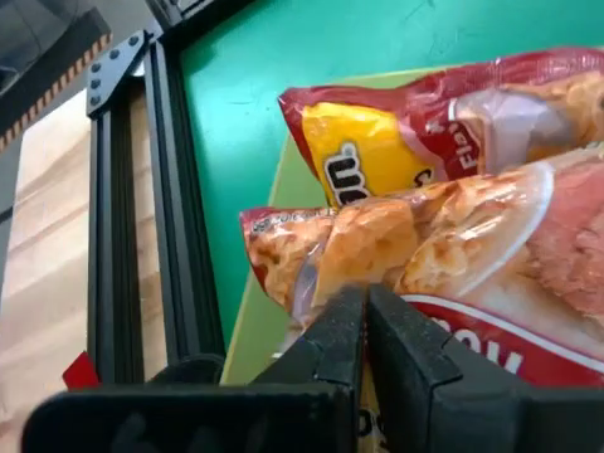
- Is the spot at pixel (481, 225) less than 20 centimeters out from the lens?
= Yes
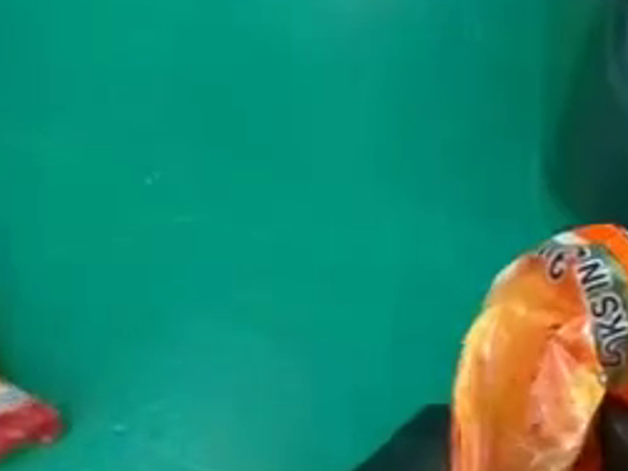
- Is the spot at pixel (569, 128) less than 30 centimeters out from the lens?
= Yes
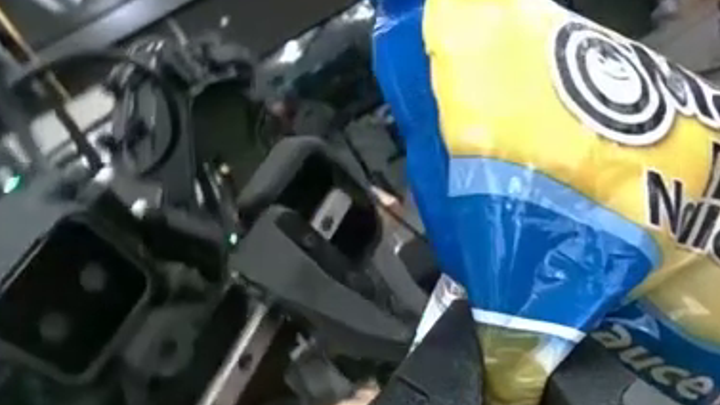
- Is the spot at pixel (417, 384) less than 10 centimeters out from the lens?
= Yes
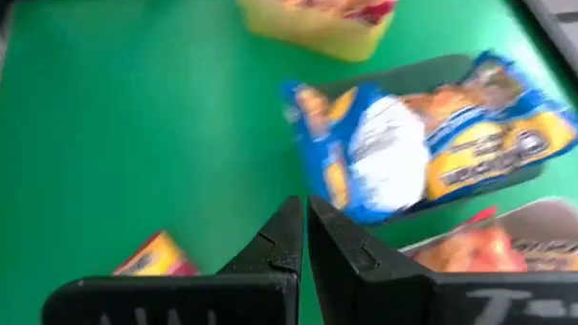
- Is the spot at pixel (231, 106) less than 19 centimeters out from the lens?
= No
